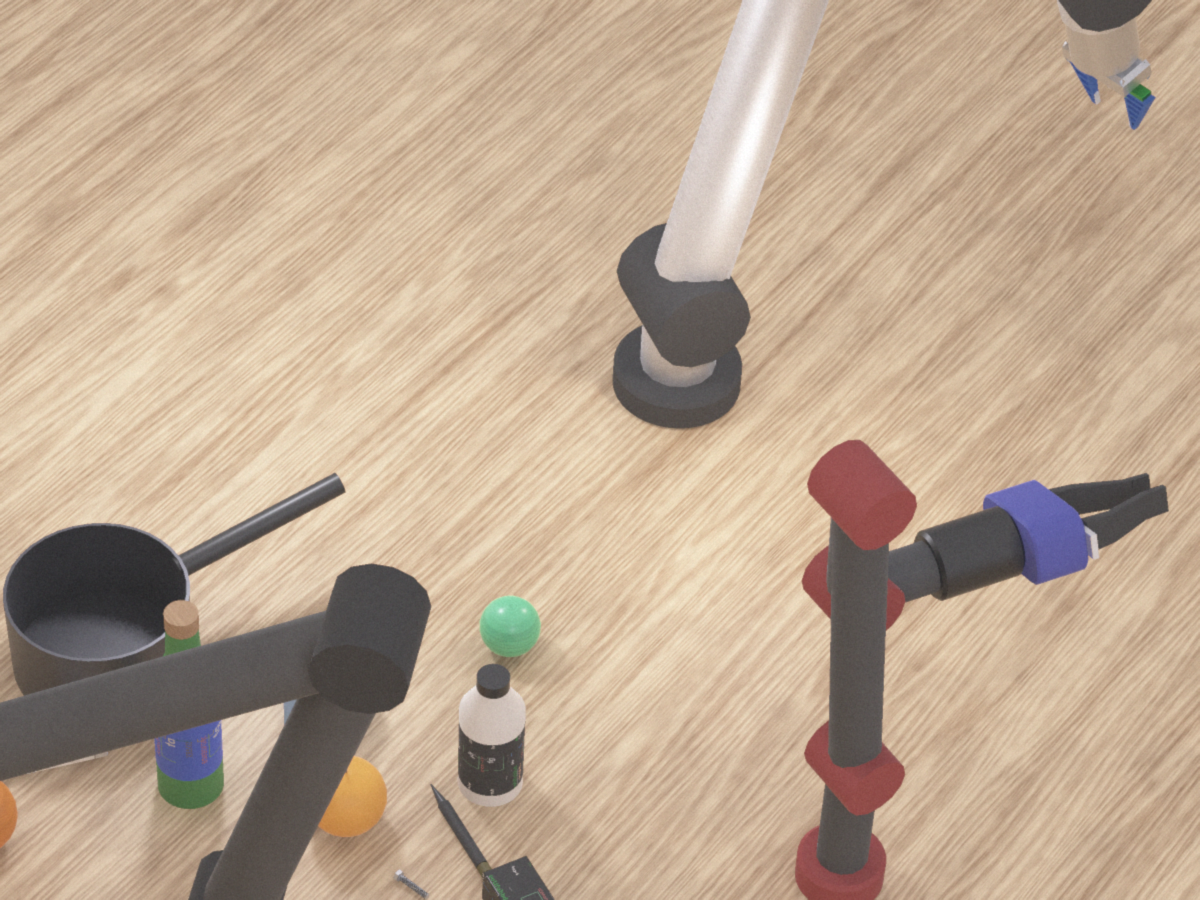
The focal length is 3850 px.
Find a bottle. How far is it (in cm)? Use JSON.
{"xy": [491, 739], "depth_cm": 340.5}
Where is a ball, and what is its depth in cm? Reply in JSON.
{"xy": [510, 626], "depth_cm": 355.8}
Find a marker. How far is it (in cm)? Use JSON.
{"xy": [461, 833], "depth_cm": 343.6}
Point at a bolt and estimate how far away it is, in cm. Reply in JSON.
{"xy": [410, 884], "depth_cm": 340.0}
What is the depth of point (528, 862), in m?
3.382
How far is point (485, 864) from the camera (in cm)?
341.2
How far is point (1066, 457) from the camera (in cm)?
381.0
